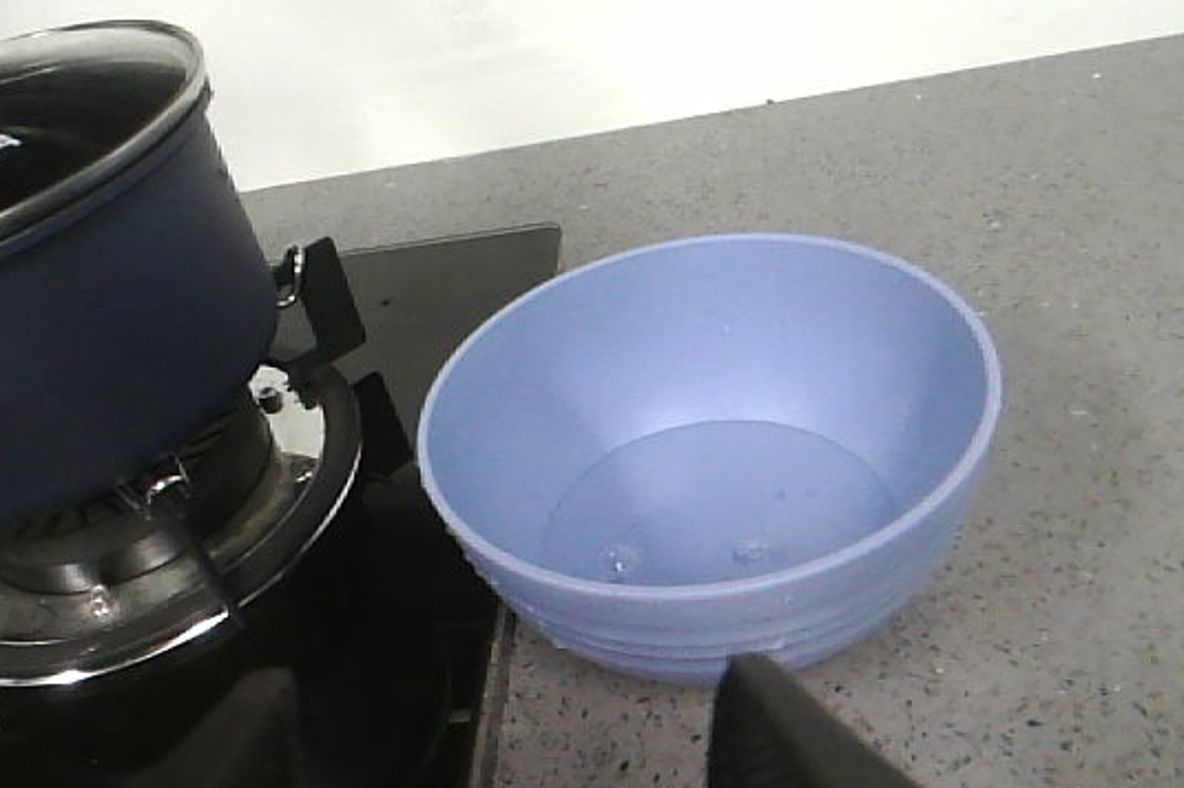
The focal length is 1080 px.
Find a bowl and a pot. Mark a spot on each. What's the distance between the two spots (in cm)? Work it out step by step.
Bowl: pixel (704, 454), depth ≈ 35.2 cm
Pot: pixel (34, 295), depth ≈ 28.3 cm
Gap across the image ≈ 19.1 cm
Depth gap = 35.2 − 28.3 = 6.9 cm
Distance = √(gap across the image² + depth gap²) = √(19.1² + 6.9²) = 20.3 cm
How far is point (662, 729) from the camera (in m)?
0.292
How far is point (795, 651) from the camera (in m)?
0.252
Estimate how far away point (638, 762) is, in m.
0.286
